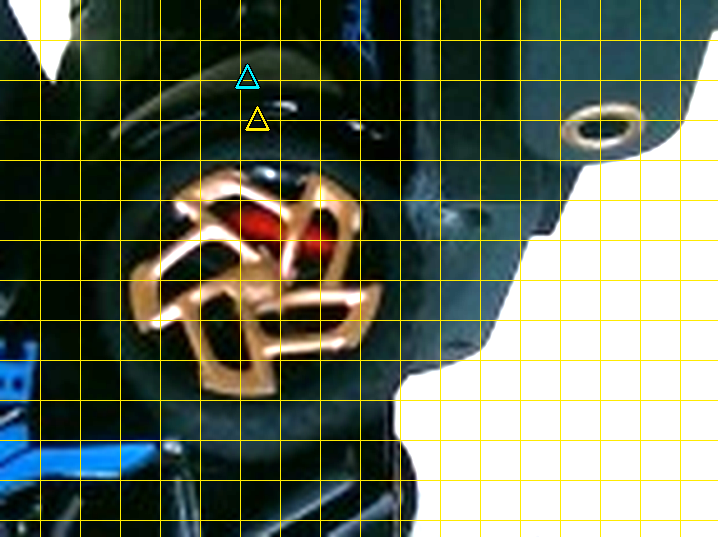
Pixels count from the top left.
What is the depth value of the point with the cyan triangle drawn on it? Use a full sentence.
From the lens, the point with the cyan triangle drawn on it is about 0.082m away.
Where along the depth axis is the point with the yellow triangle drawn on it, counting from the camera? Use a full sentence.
From where the picture was taken, the point with the yellow triangle drawn on it is about 0.081m away.
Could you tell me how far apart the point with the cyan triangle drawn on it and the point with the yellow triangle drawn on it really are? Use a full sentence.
The segment joining the point with the cyan triangle drawn on it and the point with the yellow triangle drawn on it has a length of 0.004m.
